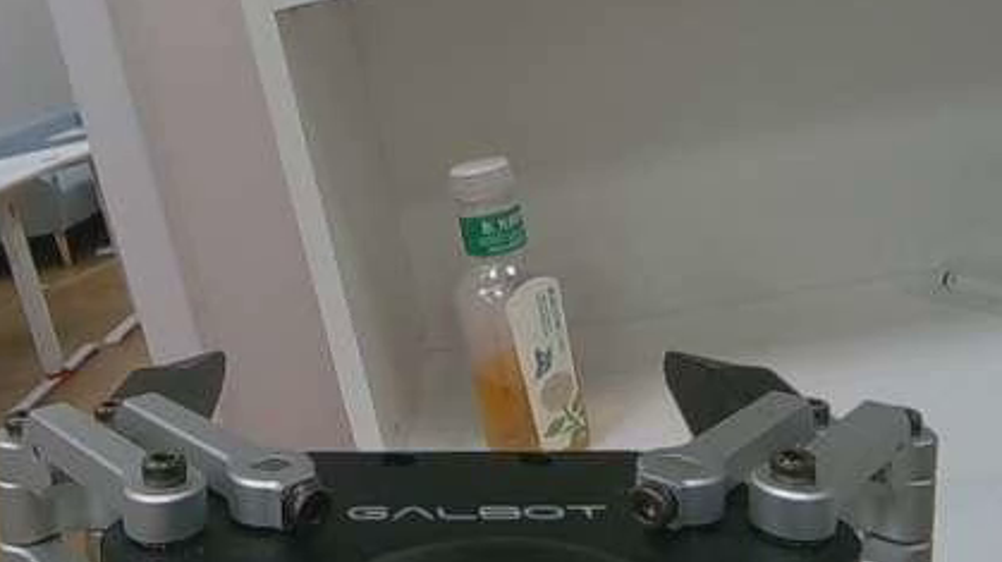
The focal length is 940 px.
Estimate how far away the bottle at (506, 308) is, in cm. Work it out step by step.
Physical size: about 6.4 cm
Edges: (461, 319), (561, 297)
Size in pixels = sqrt((561 - 461)^2 + (319 - 297)^2) = 102 px
Distance from the camera = focal length * physical size / size in pixels = 940 * 6.4 / 102 = 59.0 cm
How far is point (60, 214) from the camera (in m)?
4.805
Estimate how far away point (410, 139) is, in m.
0.792
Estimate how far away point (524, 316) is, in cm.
57.7
